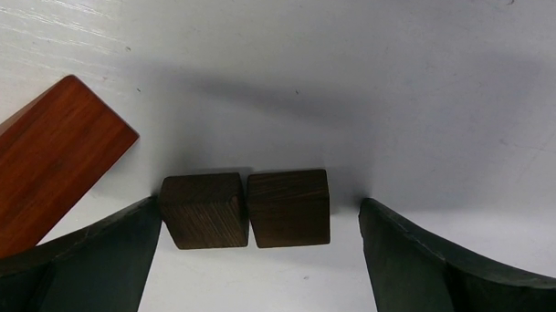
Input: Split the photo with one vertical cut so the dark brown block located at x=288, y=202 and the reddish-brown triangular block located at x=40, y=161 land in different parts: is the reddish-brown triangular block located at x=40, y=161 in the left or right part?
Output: left
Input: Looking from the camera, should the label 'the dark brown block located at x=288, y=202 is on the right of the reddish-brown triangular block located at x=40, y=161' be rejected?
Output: no
